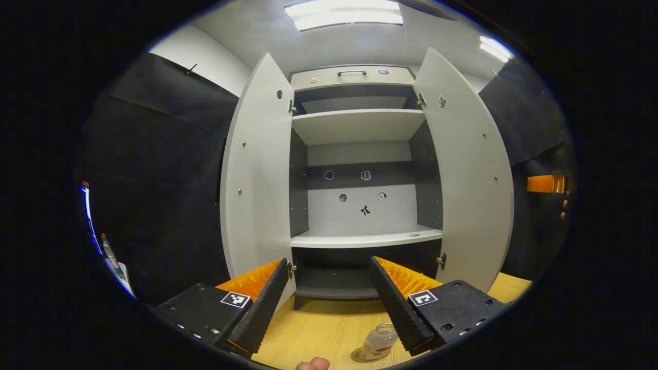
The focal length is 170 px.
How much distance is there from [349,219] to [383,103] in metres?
0.597

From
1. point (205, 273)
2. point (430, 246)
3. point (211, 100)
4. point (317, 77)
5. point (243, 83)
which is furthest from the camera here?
point (243, 83)

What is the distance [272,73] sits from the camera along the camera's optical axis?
1.131 ft

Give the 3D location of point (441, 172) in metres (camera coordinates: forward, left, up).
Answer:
(0.397, -0.336, 0.050)

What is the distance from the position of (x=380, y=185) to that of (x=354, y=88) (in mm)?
470

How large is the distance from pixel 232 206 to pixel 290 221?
0.904 feet

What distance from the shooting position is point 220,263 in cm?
73.2

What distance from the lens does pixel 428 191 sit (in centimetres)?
50.9

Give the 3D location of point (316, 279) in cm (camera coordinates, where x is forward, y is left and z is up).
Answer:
(52.6, 3.9, -39.0)

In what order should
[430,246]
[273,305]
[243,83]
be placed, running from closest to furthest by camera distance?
[273,305] → [430,246] → [243,83]

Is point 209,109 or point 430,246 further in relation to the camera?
point 209,109

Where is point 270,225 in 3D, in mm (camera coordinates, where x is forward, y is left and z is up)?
(339, 127, -95)

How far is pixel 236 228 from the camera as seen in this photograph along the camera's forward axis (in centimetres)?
22.6

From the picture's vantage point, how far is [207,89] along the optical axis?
0.672 m

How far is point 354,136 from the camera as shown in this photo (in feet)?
2.154

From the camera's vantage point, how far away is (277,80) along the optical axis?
0.384 m

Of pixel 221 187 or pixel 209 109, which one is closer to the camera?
pixel 221 187

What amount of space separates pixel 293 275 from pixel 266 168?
0.367 meters

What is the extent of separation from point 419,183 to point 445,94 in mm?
414

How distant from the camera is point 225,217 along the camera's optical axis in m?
0.206

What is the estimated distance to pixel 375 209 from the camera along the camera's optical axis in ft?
2.208

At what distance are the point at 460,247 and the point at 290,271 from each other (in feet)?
1.507

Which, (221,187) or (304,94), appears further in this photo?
(304,94)
